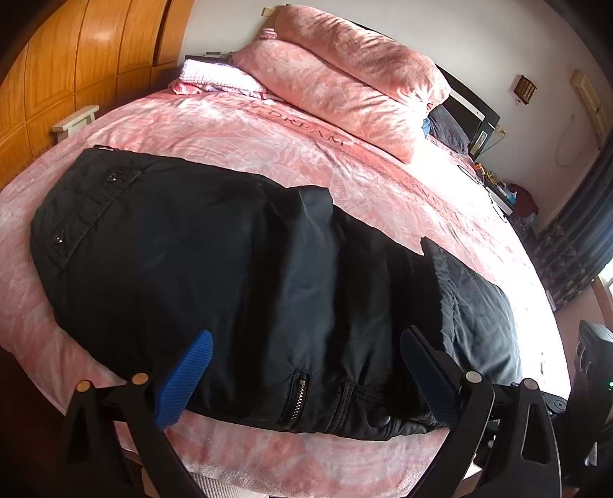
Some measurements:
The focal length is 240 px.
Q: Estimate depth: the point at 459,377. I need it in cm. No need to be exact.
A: It's roughly 7 cm from the lens.
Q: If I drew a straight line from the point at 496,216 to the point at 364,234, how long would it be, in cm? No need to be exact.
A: My estimate is 99 cm.
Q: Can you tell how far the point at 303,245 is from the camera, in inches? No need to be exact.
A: Depth: 8 in.
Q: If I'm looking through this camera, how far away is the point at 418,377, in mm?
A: Close to 85 mm.
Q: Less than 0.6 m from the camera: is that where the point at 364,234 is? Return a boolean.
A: True
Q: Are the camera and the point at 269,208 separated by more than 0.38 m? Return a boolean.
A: False
